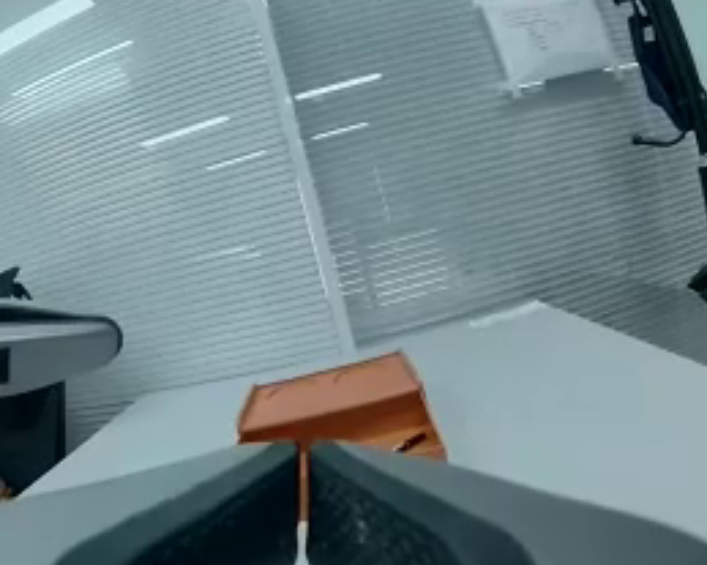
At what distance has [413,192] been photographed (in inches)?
37.08

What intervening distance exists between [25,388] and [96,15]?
1.15m

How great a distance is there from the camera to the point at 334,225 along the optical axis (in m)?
0.95

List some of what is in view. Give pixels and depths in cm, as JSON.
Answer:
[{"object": "box", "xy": [331, 405], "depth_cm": 53.6}]

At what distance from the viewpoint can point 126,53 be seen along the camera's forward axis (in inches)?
33.93

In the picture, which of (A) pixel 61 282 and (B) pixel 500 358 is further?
(A) pixel 61 282

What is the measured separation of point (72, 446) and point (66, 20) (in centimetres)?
123.0

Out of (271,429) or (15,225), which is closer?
(271,429)

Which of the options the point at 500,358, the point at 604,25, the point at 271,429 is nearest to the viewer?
the point at 271,429

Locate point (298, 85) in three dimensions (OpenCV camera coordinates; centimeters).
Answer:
(-12.3, -46.6, 90.3)

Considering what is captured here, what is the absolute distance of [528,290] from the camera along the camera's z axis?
977 millimetres

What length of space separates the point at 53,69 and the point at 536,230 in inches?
52.86

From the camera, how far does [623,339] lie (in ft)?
2.04

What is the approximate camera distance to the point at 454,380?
67.5 centimetres

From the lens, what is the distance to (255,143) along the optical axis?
0.91 metres

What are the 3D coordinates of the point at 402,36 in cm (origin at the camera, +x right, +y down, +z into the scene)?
(13.1, -58.5, 89.1)

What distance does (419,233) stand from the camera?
95.5 centimetres

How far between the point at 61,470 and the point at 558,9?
147.6cm
